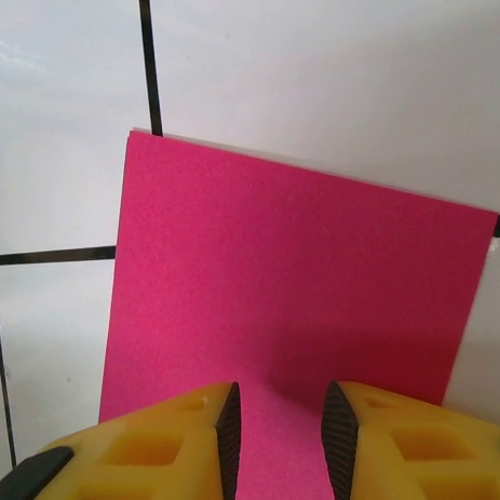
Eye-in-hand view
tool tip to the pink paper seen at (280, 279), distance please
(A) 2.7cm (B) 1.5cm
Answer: (A) 2.7cm
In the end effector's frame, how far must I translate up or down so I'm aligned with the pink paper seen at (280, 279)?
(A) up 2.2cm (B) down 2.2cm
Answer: (A) up 2.2cm
